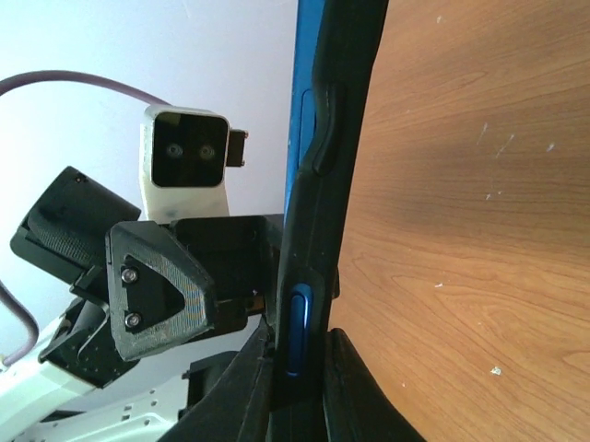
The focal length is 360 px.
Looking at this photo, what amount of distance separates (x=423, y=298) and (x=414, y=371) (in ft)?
0.204

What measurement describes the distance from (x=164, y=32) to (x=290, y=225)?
0.650m

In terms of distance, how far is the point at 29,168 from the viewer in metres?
0.566

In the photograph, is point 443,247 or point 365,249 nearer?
point 443,247

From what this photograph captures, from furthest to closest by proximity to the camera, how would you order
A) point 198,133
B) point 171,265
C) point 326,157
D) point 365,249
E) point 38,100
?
point 38,100 → point 365,249 → point 198,133 → point 171,265 → point 326,157

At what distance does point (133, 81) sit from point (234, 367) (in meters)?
0.637

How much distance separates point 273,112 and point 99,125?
29.6 centimetres

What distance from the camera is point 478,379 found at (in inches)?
9.78

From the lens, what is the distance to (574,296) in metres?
0.205

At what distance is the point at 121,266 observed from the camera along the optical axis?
16.4 centimetres

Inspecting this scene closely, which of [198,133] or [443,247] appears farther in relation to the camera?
[443,247]

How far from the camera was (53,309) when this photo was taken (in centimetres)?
60.8

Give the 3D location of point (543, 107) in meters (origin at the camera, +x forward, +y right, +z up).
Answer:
(0.255, 0.178, 0.080)

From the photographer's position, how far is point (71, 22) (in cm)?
55.5

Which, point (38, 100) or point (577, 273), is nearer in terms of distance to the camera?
point (577, 273)

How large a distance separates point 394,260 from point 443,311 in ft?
0.288

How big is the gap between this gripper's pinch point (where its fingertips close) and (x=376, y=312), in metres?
0.301

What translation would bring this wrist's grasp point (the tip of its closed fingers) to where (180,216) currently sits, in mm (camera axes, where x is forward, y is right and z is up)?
(114, -68, 34)

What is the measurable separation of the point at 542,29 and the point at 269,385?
333 mm

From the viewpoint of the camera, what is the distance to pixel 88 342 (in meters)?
0.270

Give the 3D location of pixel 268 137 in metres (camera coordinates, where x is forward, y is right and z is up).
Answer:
(0.672, -0.048, 0.152)

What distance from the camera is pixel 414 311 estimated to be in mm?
325

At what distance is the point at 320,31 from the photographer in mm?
62

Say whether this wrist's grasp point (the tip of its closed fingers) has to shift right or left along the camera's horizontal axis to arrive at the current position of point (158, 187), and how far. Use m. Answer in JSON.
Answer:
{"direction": "left", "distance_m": 0.077}

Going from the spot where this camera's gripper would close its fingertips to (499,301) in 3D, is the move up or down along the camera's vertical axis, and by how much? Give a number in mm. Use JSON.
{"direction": "down", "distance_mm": 25}

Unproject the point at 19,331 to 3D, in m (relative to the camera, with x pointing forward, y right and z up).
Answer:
(0.610, -0.470, -0.193)

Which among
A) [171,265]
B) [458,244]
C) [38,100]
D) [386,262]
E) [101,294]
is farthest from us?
[38,100]
